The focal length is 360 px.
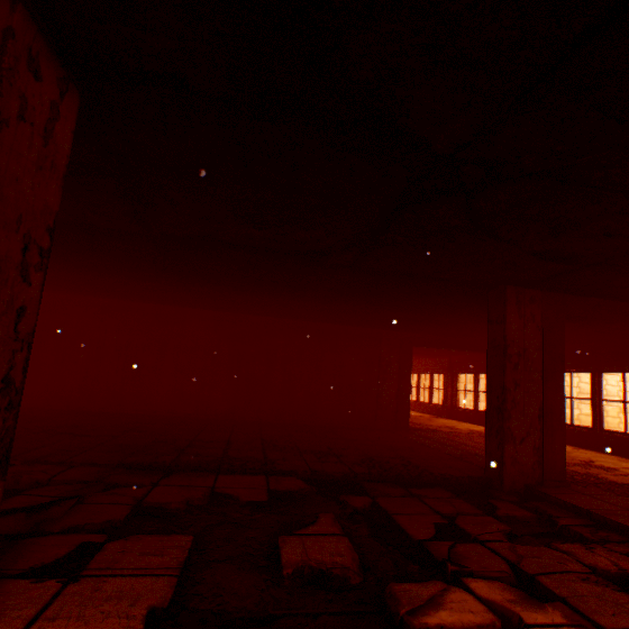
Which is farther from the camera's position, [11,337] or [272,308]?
[272,308]

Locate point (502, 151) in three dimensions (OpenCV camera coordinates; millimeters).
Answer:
(1165, -1009, 2247)

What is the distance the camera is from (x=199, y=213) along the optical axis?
380cm

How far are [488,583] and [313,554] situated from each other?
1.10 m

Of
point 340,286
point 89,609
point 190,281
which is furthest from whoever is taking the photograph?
point 190,281

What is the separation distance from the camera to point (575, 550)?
9.07ft

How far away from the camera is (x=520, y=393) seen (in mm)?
4786

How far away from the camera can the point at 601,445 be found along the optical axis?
27.6ft

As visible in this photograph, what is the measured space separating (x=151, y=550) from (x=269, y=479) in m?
1.91

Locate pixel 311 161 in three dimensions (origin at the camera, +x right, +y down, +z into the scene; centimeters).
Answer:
(-2, -116, 277)

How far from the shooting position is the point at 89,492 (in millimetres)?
3151

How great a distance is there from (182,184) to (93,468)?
3.14 m

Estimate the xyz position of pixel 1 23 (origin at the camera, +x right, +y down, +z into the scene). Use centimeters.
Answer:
(-136, -126, 165)

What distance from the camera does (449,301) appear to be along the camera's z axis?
618 cm

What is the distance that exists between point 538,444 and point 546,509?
1.04 meters

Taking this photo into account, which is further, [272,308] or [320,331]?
[320,331]

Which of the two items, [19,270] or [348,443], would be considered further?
[348,443]

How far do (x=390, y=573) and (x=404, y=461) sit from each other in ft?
10.8

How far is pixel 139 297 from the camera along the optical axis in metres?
8.28

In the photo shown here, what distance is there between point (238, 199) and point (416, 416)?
13.5m

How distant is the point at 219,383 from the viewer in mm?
8933

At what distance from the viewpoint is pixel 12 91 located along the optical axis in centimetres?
167

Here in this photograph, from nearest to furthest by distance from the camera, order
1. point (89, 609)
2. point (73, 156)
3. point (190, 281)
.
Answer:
point (89, 609) < point (73, 156) < point (190, 281)
